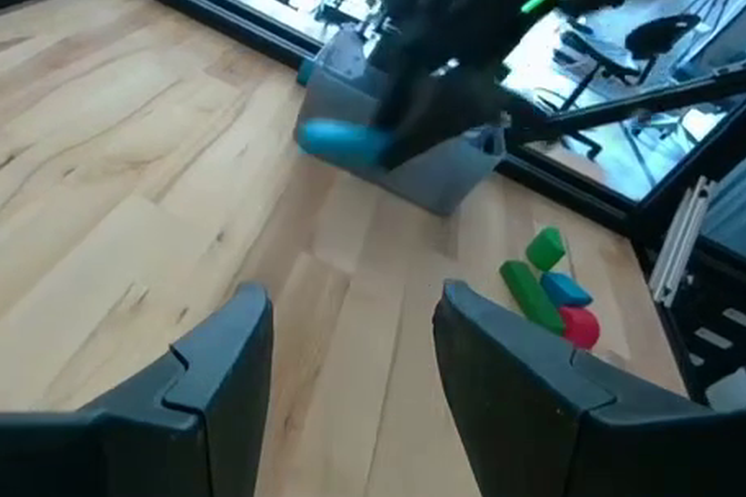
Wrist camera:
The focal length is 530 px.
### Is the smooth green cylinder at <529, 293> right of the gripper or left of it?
right

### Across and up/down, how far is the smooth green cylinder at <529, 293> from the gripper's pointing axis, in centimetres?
18.7 right / 16.4 down

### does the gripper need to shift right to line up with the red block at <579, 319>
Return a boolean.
true

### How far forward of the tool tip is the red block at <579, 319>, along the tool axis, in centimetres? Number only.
30.0

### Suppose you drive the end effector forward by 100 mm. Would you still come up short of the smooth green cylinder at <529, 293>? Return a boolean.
true

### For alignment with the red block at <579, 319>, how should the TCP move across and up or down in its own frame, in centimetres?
22.7 right / 18.1 down

